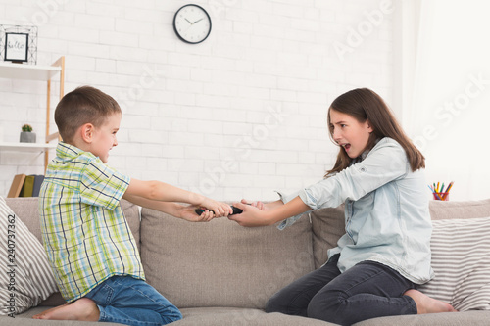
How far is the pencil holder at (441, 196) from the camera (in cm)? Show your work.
Opposite edges: (433, 196), (448, 196)
True span ≈ 10.1 cm
Span in pixels = 448 - 433 = 15 px
Focal length ≈ 520 px
Distance = focal length * true span / span in pixels = 520 * 10.1 / 15 = 350.1 cm
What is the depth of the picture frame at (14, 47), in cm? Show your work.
Opposite edges: (15, 32), (15, 62)
True span ≈ 19.1 cm
Span in pixels = 62 - 32 = 30 px
Distance = focal length * true span / span in pixels = 520 * 19.1 / 30 = 331.1 cm
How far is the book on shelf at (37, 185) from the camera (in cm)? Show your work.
Opposite edges: (39, 174), (37, 196)
True span ≈ 13.2 cm
Span in pixels = sqrt((39 - 37)^2 + (196 - 174)^2) = 22 px
Distance = focal length * true span / span in pixels = 520 * 13.2 / 22 = 312.0 cm
